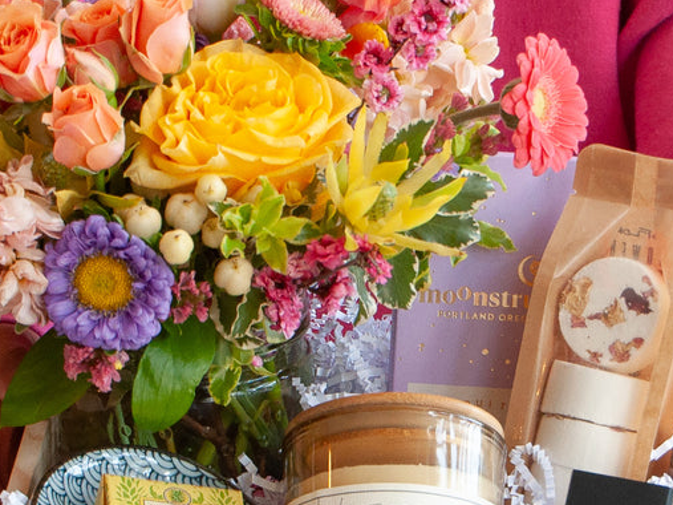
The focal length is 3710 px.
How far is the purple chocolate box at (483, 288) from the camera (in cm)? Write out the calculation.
Opposite edges: (508, 154), (438, 395)
Actual span ≈ 10.5 cm
Span in pixels = √((508 − 438)² + (395 − 154)²) = 251 px
Distance = focal length × actual span / span in pixels = 3710 × 10.5 / 251 = 155.2 cm
